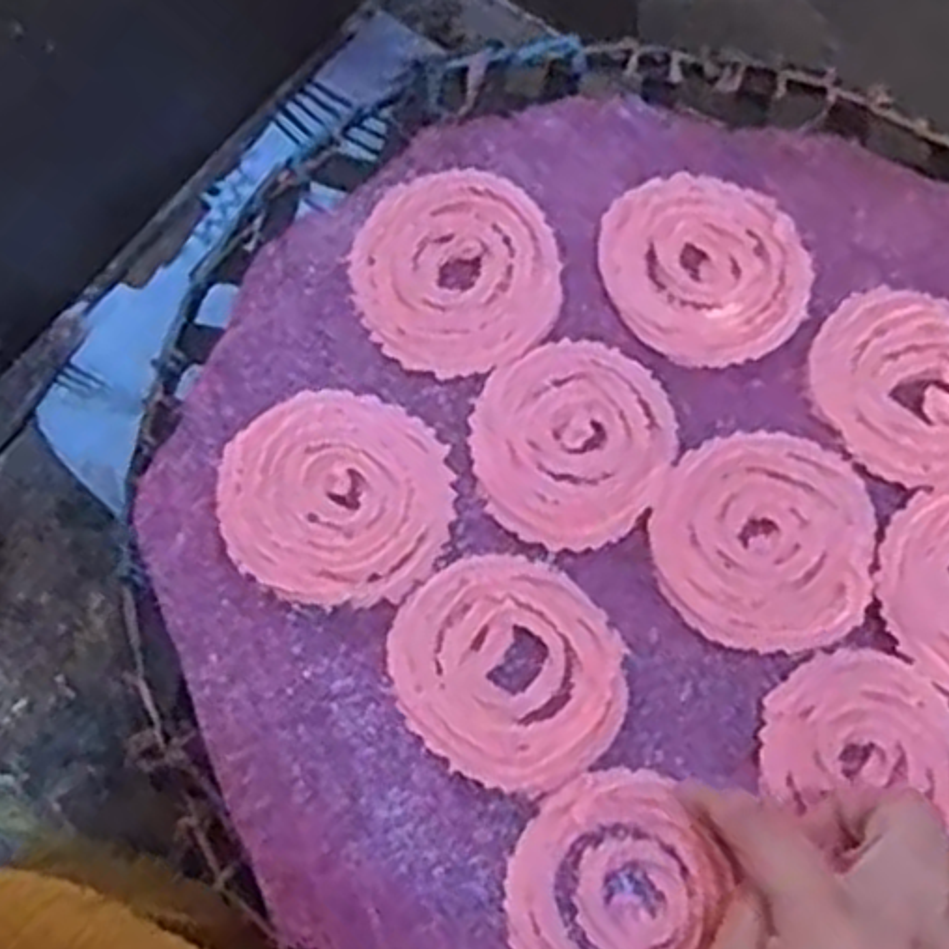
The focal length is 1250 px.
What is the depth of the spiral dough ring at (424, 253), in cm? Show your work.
Opposite edges: (348, 274), (560, 274)
True span ≈ 8.2 cm
Span in pixels = 560 - 348 = 212 px
Depth = focal length × true span / span in pixels = 1250 × 8.2 / 212 = 48.3 cm
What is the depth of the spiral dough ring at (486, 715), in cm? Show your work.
Opposite edges: (387, 672), (624, 672)
True span ≈ 8.2 cm
Span in pixels = 624 - 387 = 237 px
Depth = focal length × true span / span in pixels = 1250 × 8.2 / 237 = 43.2 cm
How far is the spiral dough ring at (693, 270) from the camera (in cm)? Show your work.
Opposite edges: (599, 270), (813, 270)
True span ≈ 8.2 cm
Span in pixels = 813 - 599 = 214 px
Depth = focal length × true span / span in pixels = 1250 × 8.2 / 214 = 47.9 cm
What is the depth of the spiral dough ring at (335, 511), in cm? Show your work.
Opposite edges: (215, 494), (456, 494)
True span ≈ 8.8 cm
Span in pixels = 456 - 215 = 241 px
Depth = focal length × true span / span in pixels = 1250 × 8.8 / 241 = 45.6 cm
